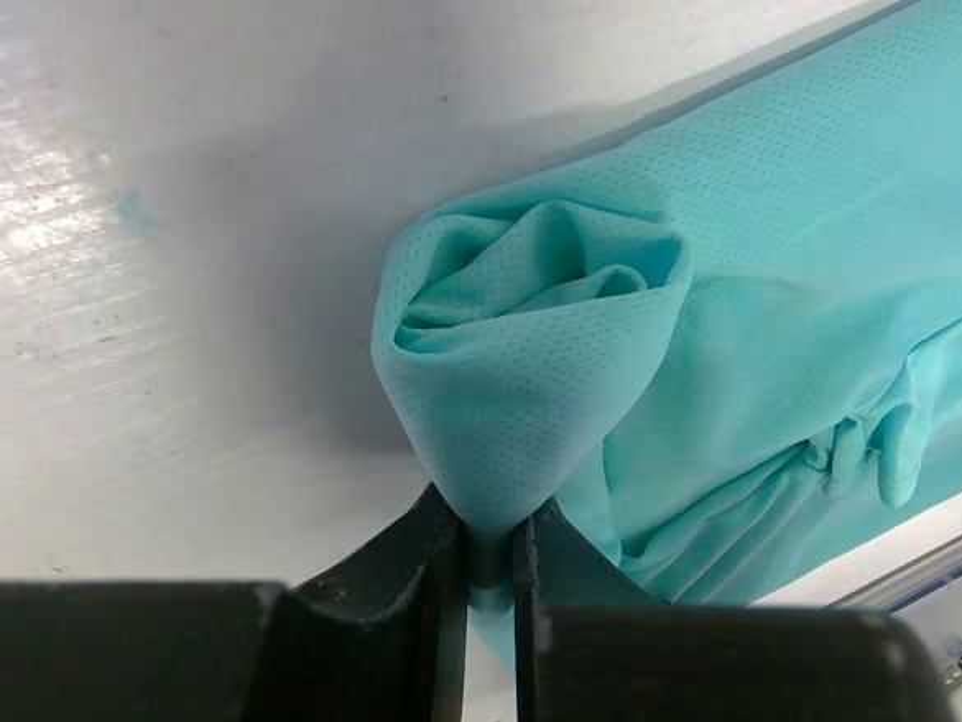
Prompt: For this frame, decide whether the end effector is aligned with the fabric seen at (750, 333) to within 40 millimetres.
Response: No.

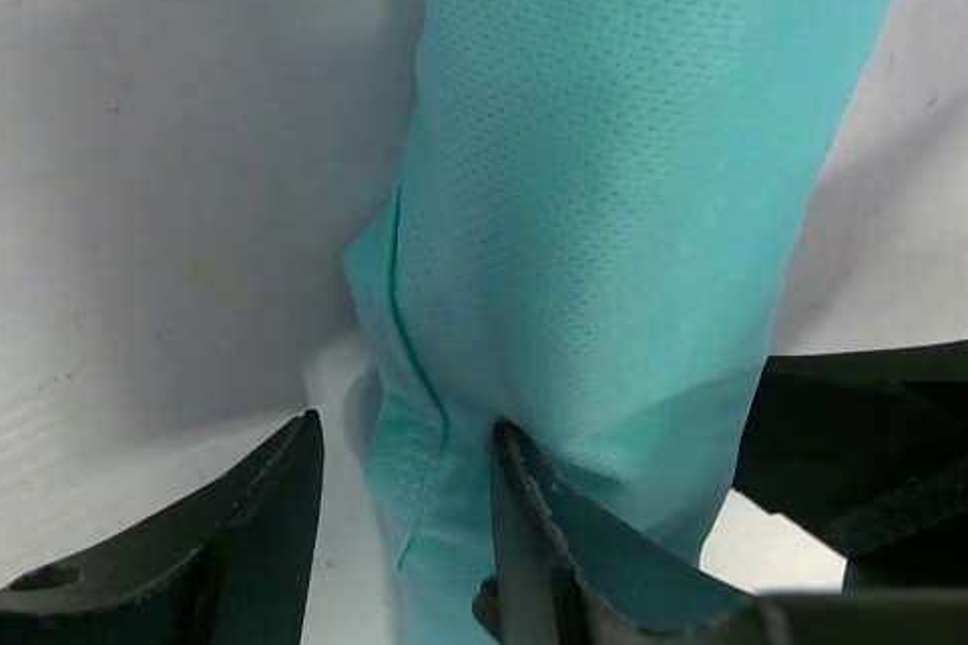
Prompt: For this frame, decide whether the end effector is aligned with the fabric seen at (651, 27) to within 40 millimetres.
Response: No.

